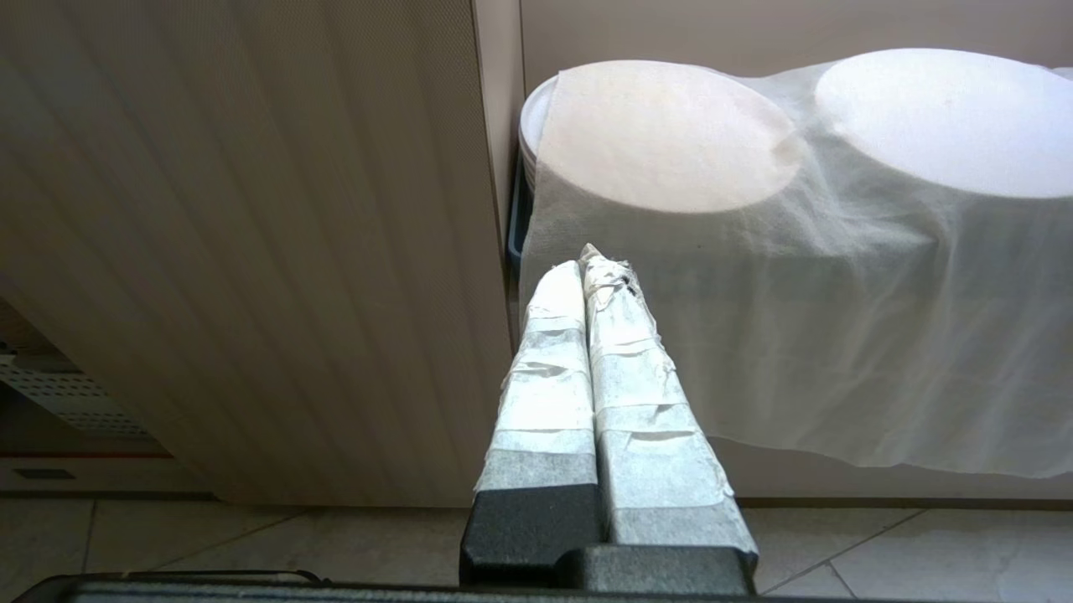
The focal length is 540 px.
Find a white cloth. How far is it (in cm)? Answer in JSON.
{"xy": [858, 286], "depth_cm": 39.8}
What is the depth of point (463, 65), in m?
0.286
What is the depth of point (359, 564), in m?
0.669
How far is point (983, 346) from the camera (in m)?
0.440
